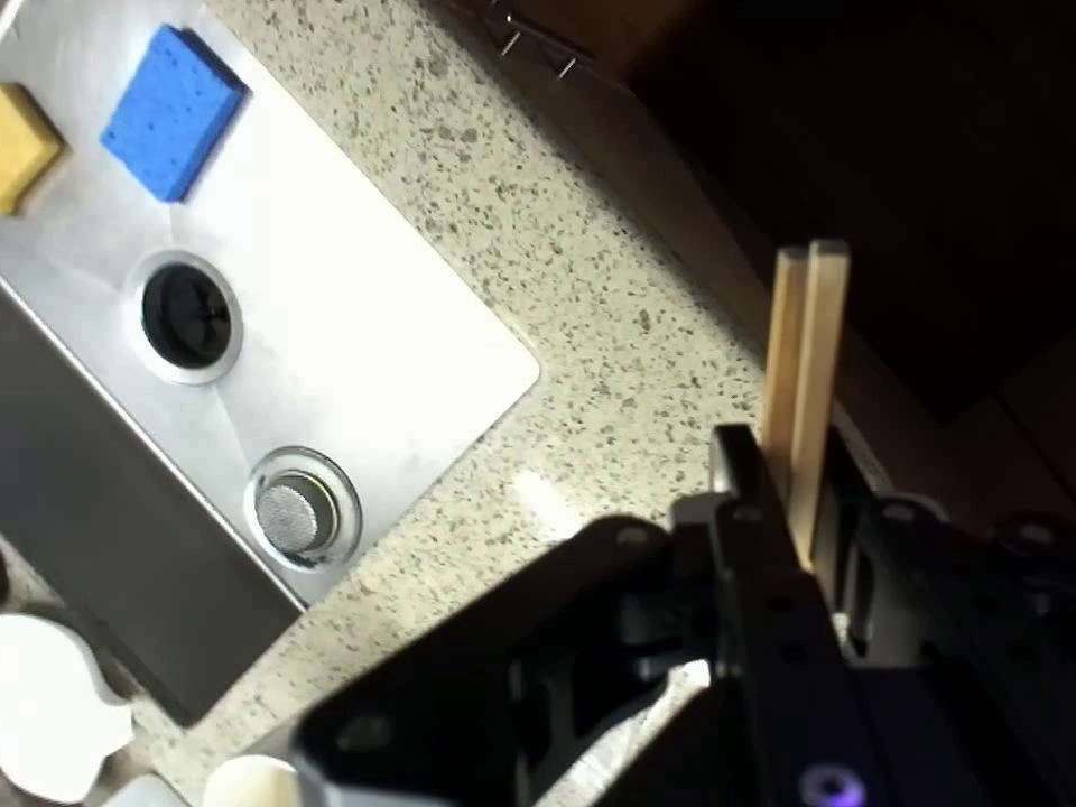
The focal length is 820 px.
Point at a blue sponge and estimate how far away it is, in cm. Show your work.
Location: (183, 96)
Edge pixels: (134, 175), (208, 50)
Apparent size = √((208 - 134)² + (175 - 50)²) = 145 px
True size ≈ 11.6 cm
Distance from the camera = focal length · true size / apparent size = 820 · 11.6 / 145 = 65.6 cm
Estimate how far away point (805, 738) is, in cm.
7.4
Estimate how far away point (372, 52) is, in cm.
42.9
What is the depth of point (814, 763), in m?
0.071
